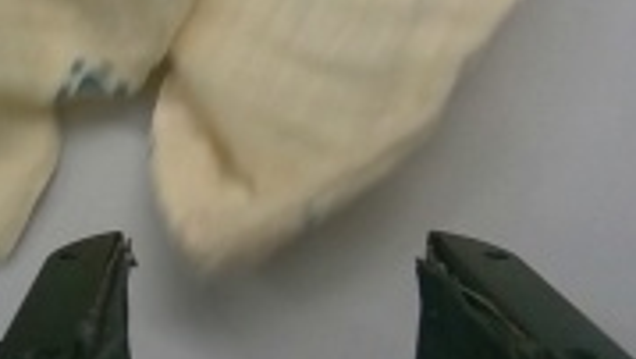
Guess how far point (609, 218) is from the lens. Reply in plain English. The depth of point (609, 218) is 6.3 in.
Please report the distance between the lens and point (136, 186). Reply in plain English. Point (136, 186) lies at roughly 6.5 in from the camera.
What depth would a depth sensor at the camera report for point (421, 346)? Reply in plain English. The distance between the lens and point (421, 346) is 4.0 in.
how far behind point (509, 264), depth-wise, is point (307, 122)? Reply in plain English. With point (509, 264) set to zero depth, point (307, 122) sits at 2.4 in.
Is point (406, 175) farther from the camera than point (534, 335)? Yes.
